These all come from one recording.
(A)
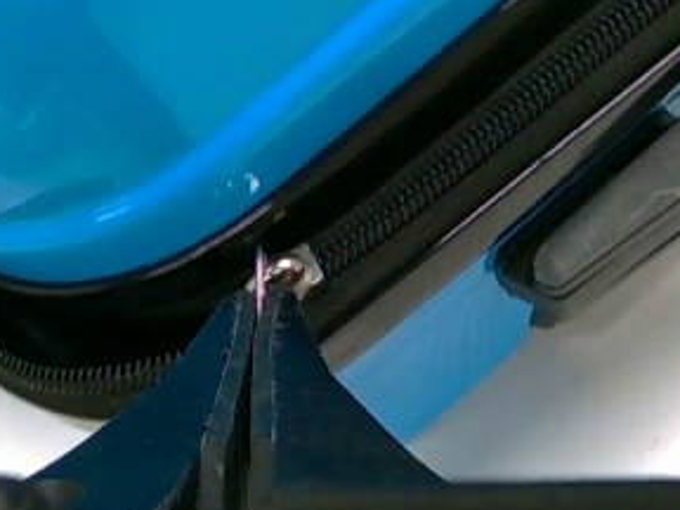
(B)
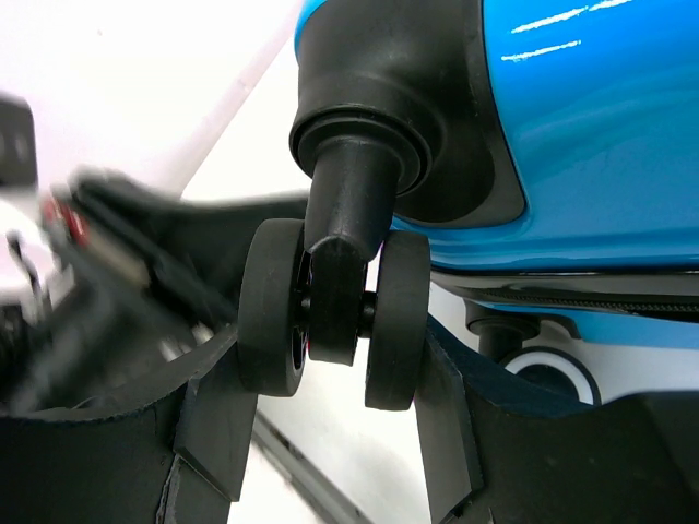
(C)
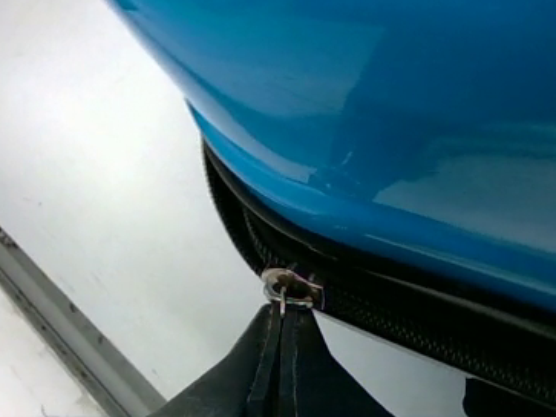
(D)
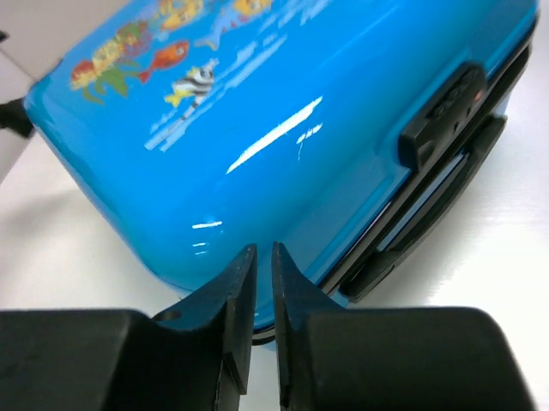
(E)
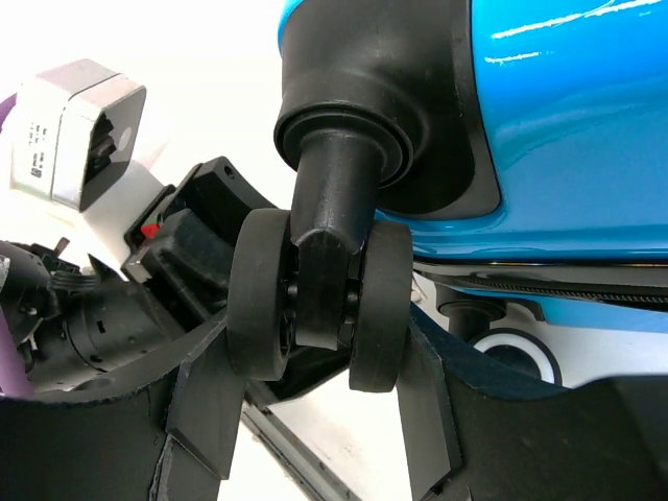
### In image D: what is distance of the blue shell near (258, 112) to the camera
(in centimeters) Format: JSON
{"value_cm": 20.1}

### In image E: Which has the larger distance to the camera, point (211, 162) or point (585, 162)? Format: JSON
{"value": "point (211, 162)"}

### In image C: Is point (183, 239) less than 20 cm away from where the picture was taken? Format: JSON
{"value": false}

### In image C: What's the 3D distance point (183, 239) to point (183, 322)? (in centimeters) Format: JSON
{"value_cm": 4.3}

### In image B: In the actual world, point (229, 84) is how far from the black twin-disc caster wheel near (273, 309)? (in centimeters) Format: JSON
{"value_cm": 66.0}

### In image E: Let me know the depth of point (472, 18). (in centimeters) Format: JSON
{"value_cm": 9.9}

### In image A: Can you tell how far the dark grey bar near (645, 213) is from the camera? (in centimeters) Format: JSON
{"value_cm": 19.0}

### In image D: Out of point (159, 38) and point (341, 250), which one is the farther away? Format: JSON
{"value": "point (159, 38)"}

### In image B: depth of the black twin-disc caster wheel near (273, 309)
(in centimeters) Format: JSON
{"value_cm": 11.1}

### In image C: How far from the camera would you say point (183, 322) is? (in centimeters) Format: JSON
{"value_cm": 29.9}

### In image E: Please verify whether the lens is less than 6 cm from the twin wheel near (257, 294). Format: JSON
{"value": false}

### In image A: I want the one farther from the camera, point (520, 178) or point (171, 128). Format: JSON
{"value": "point (520, 178)"}

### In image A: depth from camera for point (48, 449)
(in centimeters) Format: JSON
{"value_cm": 30.0}

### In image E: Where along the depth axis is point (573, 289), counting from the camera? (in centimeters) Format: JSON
{"value_cm": 15.9}

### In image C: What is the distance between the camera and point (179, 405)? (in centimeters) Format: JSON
{"value_cm": 8.5}

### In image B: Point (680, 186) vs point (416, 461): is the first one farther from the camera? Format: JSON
{"value": false}

